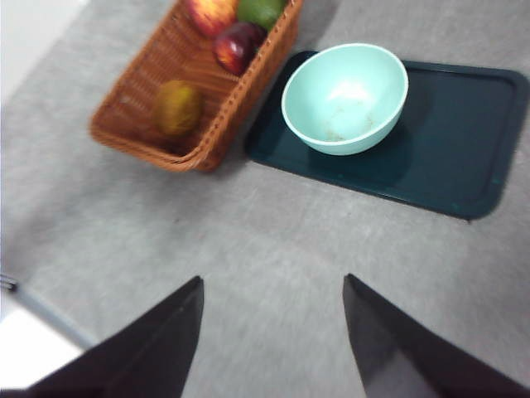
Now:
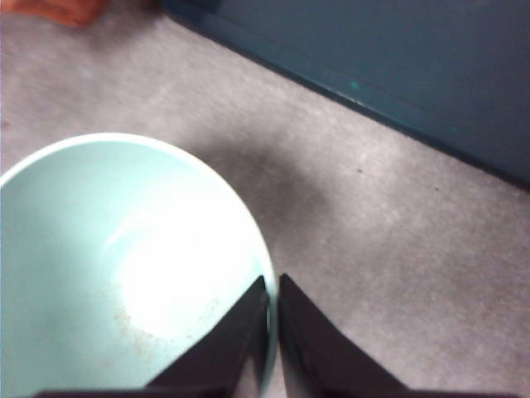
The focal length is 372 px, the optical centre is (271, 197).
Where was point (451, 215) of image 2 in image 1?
[394, 226]
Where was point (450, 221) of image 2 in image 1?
[394, 228]
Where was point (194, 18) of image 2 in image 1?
[265, 159]
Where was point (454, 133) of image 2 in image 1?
[388, 190]
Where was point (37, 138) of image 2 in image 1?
[195, 223]
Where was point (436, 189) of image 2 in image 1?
[386, 215]
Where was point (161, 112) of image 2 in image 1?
[253, 202]
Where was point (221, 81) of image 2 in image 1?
[280, 184]
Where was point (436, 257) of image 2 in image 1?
[390, 245]
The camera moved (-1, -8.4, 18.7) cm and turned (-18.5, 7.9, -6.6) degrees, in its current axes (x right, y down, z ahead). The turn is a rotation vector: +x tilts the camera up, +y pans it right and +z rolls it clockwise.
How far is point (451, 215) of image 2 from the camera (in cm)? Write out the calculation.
Same point in image 1: (394, 226)
Lens distortion: small
Without the rotation = (394, 226) rotated by (18.5, -7.9, 6.6) degrees = (344, 116)
Shift in x = 344 - 451 = -107 px
Pixels from centre = 344 - 271 = 73 px
Depth = (focal length * move right - pixels from centre * move ahead) / shift = (372 * (-1) - 73 * 18.7) / (-107) = (-372 - 1365.1) / (-107) = -1737.1 / (-107) = 16.2 cm
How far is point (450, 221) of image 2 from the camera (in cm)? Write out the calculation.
Same point in image 1: (394, 228)
Lens distortion: small
Without the rotation = (394, 228) rotated by (18.5, -7.9, 6.6) degrees = (343, 118)
Shift in x = 343 - 450 = -107 px
Pixels from centre = 343 - 271 = 72 px
Depth = (focal length * move right - pixels from centre * move ahead) / shift = (372 * (-1) - 72 * 18.7) / (-107) = (-372 - 1346.4) / (-107) = -1718.4 / (-107) = 16.1 cm
